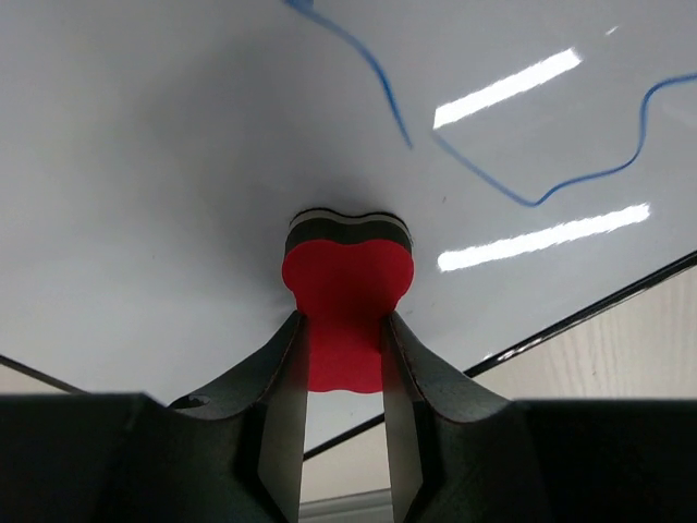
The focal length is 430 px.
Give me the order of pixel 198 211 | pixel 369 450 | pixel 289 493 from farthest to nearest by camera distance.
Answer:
pixel 369 450
pixel 198 211
pixel 289 493

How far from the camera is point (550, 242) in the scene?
0.444ft

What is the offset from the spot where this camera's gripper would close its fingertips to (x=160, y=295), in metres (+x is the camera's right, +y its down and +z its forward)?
(-0.069, -0.007, 0.010)

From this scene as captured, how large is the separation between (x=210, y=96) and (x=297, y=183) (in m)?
0.032

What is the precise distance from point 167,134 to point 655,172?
135mm

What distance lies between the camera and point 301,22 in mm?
96

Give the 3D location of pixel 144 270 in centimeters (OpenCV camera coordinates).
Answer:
(-7.3, 0.1, 15.1)

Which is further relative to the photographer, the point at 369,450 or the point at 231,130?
the point at 369,450

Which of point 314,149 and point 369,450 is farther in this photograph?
point 369,450

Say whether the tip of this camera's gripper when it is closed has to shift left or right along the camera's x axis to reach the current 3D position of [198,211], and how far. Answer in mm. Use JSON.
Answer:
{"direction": "left", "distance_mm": 46}

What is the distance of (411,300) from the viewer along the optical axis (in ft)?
0.510

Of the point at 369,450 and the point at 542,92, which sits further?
the point at 369,450

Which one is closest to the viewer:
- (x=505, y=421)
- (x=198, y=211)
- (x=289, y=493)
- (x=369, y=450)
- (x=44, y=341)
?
(x=505, y=421)

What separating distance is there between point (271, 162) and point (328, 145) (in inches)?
0.68

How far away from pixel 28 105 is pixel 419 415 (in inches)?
4.96

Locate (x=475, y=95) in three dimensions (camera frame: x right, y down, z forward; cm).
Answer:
(3.1, -4.3, 10.5)

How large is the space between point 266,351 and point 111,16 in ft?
0.281

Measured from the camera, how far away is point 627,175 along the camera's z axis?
118 millimetres

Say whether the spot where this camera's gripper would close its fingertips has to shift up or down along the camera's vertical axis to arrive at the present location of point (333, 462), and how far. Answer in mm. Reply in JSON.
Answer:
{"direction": "down", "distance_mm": 95}

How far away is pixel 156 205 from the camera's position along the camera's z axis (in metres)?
0.132

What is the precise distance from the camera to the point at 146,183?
127 mm

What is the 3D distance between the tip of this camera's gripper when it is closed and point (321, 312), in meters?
0.017

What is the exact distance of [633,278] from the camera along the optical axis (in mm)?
144

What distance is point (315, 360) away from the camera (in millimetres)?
146

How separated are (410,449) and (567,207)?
91 millimetres

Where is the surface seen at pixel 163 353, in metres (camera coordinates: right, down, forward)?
(-0.081, 0.037, 0.183)

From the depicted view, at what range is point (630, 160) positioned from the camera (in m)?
0.115
